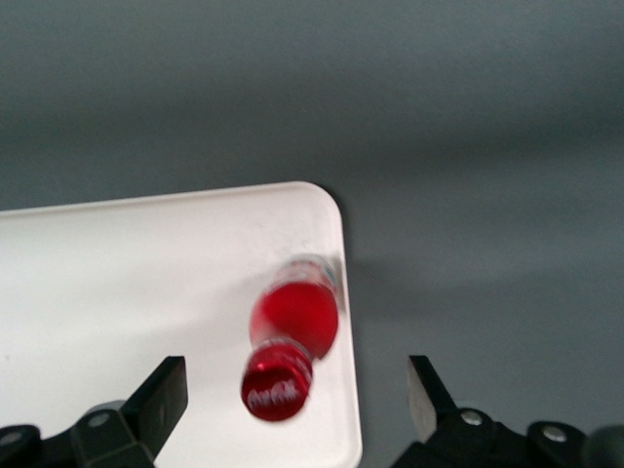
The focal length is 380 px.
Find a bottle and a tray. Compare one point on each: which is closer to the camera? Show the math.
Bottle: at (293, 322), depth: about 20.3 cm
Tray: at (113, 287), depth: about 32.1 cm
Depths: 20.3 < 32.1
Answer: bottle
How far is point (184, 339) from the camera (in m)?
0.326
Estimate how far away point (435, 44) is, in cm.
30.7
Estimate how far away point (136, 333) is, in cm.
32.5
